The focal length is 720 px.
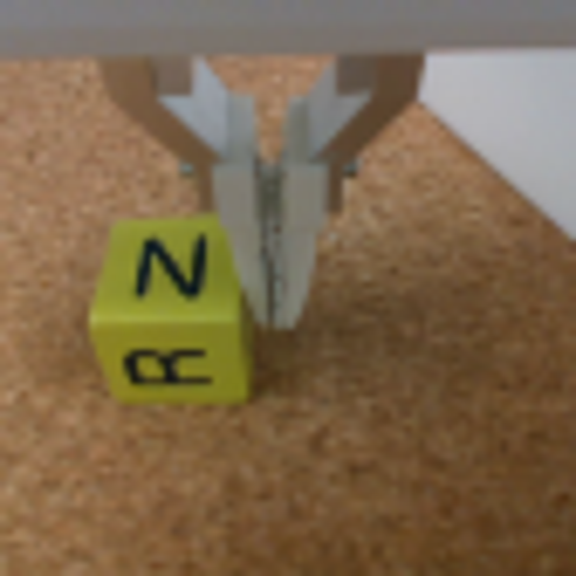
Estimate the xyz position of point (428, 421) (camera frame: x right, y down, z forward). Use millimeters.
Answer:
(33, 33, 181)

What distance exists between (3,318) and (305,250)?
0.295 feet

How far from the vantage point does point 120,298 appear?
0.624ft

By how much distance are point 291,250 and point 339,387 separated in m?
0.039

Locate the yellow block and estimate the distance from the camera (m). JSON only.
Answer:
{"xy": [168, 305], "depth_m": 0.188}

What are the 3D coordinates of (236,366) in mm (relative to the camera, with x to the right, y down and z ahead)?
(-16, 22, 202)

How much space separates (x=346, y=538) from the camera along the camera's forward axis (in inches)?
6.42

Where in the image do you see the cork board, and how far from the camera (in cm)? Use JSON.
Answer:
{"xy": [414, 462], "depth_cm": 17.4}

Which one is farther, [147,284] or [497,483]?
[147,284]

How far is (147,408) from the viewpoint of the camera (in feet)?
0.609

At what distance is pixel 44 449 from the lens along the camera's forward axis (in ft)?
0.585

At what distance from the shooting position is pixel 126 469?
0.175 meters

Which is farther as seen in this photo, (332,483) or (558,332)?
(558,332)

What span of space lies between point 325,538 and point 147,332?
69 mm

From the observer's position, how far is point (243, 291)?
0.194 metres

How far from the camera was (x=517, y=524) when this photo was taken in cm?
16.4

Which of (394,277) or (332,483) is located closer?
(332,483)

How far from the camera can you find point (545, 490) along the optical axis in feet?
0.555

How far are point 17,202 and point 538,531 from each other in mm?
182
